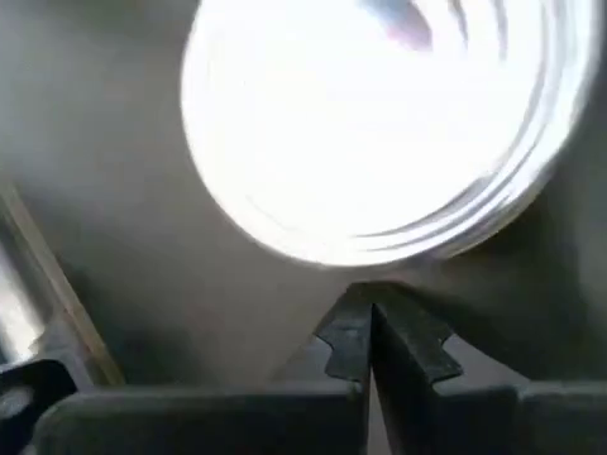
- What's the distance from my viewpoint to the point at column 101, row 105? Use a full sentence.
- The point at column 101, row 105 lies at roughly 16.2cm from the camera.
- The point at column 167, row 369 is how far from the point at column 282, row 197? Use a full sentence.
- The segment joining the point at column 282, row 197 and the point at column 167, row 369 has a length of 8.0cm.
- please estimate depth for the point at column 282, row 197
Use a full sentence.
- The estimated depth of the point at column 282, row 197 from the camera is 11.0cm.
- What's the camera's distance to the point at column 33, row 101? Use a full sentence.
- The point at column 33, row 101 appears at a camera distance of 18.0cm.
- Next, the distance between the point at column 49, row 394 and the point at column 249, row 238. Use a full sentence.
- The distance separating the point at column 49, row 394 and the point at column 249, row 238 is roughly 8.8cm.
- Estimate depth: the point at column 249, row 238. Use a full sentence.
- The photo places the point at column 249, row 238 at a depth of 13.2cm.
